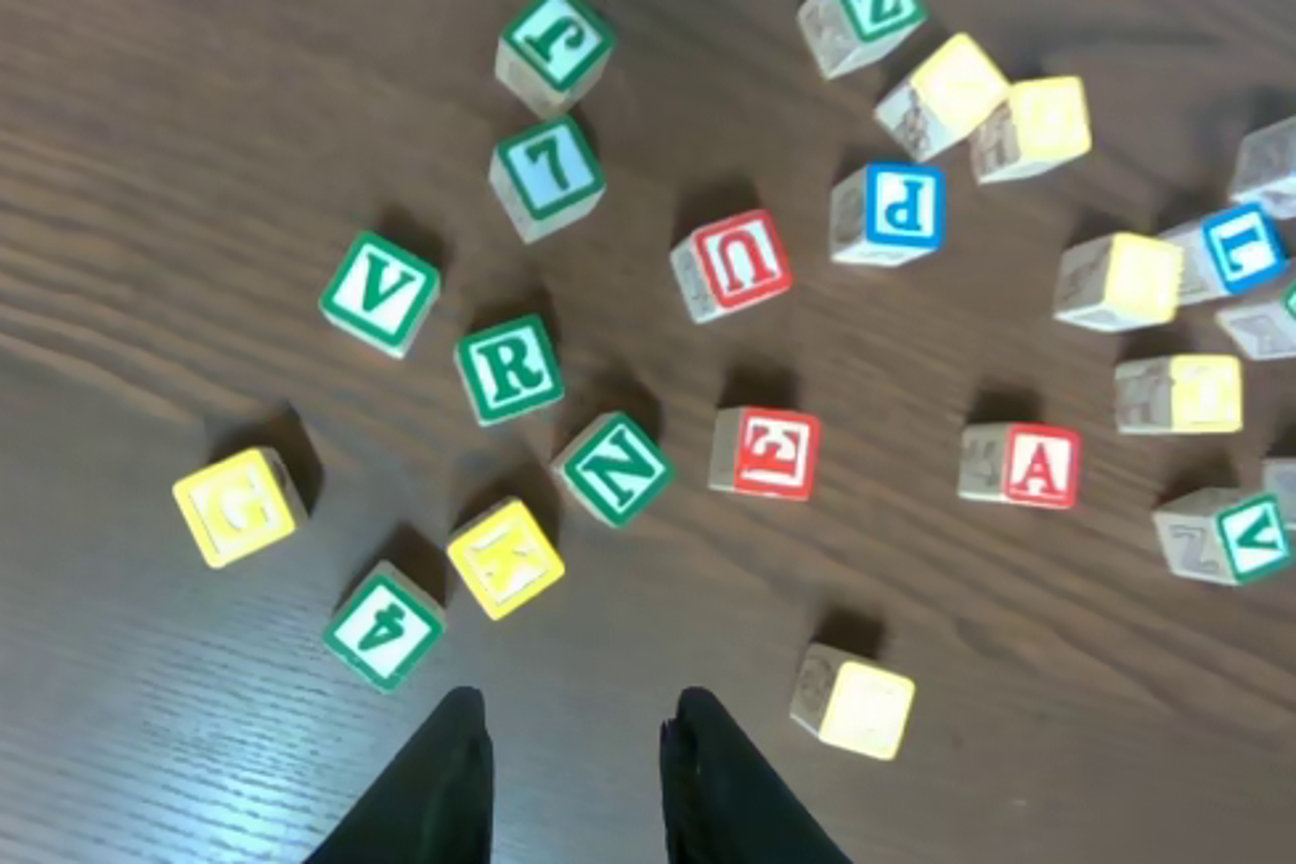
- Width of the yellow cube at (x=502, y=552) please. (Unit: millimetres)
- 30 millimetres
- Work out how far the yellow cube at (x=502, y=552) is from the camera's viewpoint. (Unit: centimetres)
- 29.0 centimetres
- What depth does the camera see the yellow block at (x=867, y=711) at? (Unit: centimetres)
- 30.7 centimetres
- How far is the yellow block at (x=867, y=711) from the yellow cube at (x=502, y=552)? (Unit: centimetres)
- 14.3 centimetres
